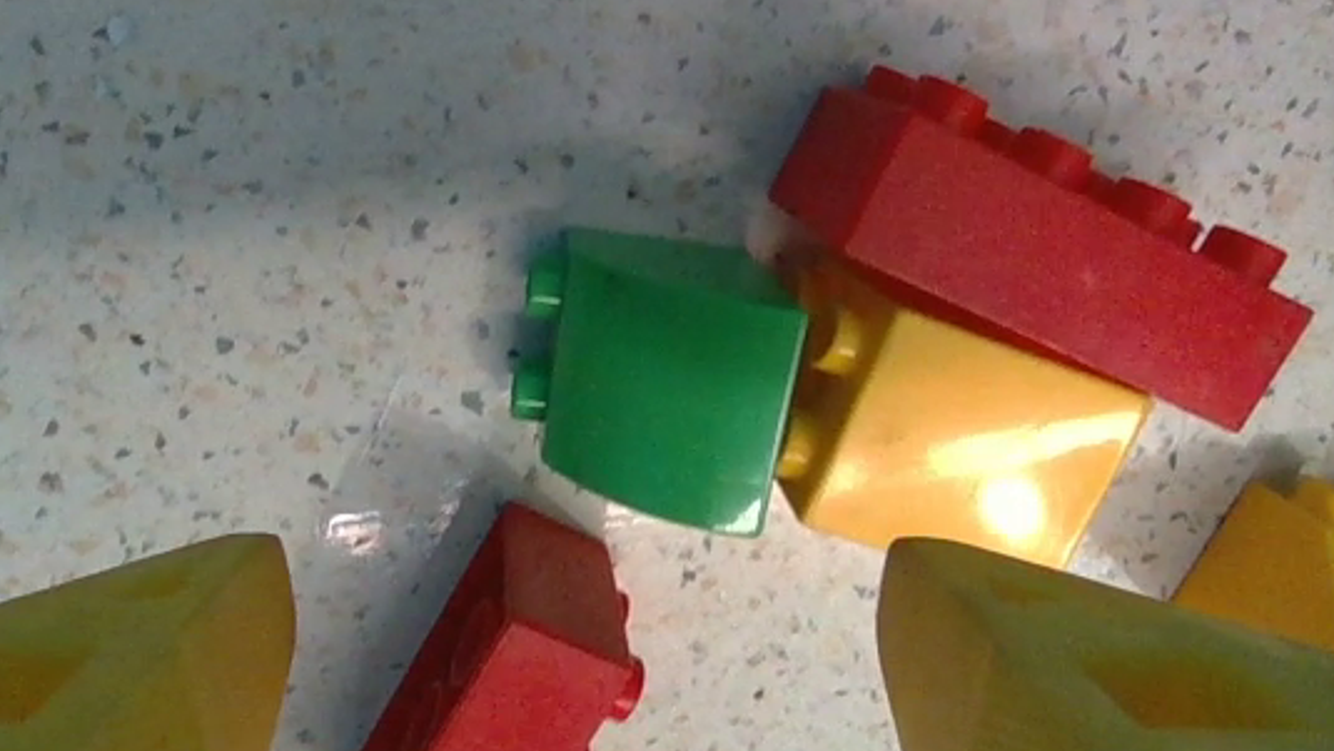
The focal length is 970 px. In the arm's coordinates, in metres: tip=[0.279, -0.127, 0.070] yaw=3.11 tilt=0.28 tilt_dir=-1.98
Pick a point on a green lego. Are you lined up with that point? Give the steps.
Green lego: at (659, 395)
Where the gripper would land: (551, 412)
Offset right in the image ≈ 0.014 m
Offset up in the image ≈ 0.004 m
Image right, in the arm's axes = (cos(yaw), sin(yaw)) = (cos(3.11), sin(3.11)) = (-1.000, 0.032)
Image up, in the arm's axes = (-sin(yaw), cos(yaw)) = (-0.032, -1.000)
Move = offset right × image right + offset up × image up = 0.014 × (-1.000, 0.032) + 0.004 × (-0.032, -1.000) = (-0.014, -0.004) m
Goal = tip + move = (0.279, -0.127) + (-0.014, -0.004) = (0.265, -0.131) m
Distance to move = √((-0.014)² + (-0.004)²) = 0.015 m
Lined up (within 0.02 m)? 0.015 < 0.02, so yes
